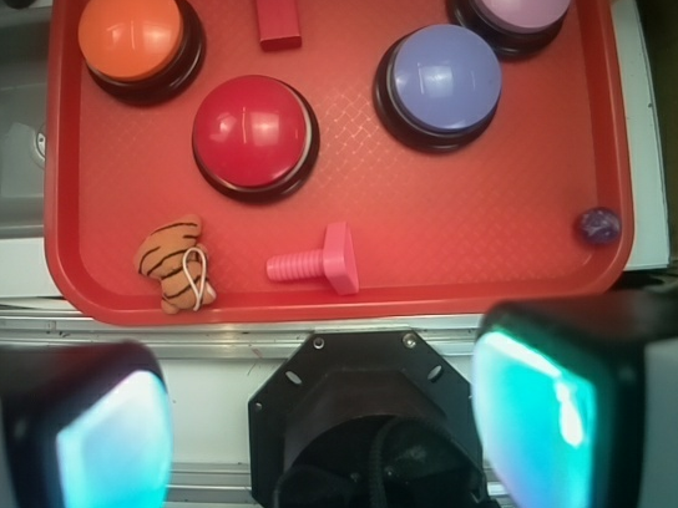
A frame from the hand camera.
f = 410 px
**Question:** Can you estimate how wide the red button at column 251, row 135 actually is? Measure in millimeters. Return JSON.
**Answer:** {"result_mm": 83}

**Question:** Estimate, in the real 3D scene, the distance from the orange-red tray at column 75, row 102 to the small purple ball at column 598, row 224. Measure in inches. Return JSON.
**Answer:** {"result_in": 15}

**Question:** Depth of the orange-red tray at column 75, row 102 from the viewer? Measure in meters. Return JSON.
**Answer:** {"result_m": 0.30}

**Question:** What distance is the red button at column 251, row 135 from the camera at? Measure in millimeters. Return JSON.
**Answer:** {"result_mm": 265}

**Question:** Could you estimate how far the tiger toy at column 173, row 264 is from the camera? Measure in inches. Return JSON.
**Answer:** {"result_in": 10}

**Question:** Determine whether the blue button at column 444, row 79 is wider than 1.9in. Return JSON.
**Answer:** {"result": true}

